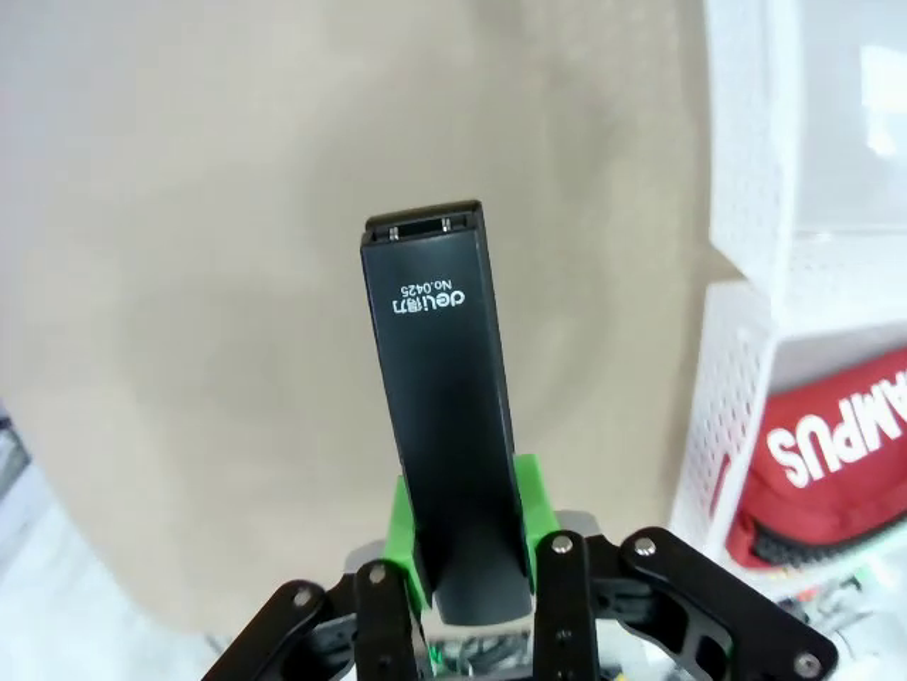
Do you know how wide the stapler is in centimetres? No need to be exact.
Probably around 3 cm.
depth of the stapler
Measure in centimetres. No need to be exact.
Depth: 12 cm.
